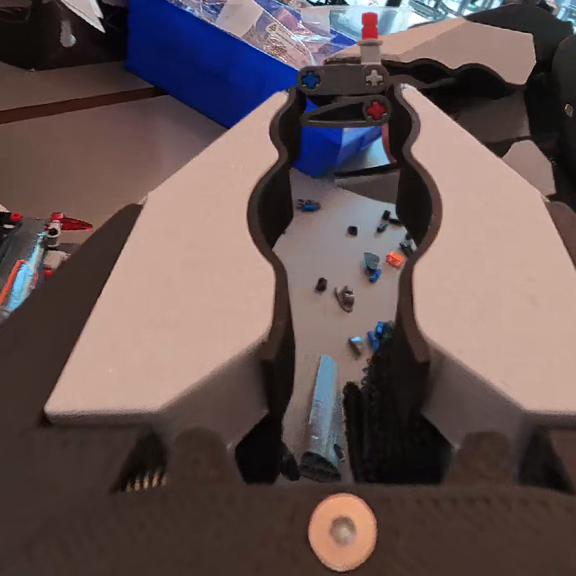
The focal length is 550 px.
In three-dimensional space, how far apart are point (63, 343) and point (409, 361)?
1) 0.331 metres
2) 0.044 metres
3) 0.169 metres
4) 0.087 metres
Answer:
2
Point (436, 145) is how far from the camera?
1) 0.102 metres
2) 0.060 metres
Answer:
1
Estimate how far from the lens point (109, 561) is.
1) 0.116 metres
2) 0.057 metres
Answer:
2
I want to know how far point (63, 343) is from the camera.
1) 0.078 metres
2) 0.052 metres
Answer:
1
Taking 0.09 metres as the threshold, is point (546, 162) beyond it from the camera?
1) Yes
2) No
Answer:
1
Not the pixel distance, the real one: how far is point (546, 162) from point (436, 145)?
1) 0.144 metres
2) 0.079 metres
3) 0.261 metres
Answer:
1
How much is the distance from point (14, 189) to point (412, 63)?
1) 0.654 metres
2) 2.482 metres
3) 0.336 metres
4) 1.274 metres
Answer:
3
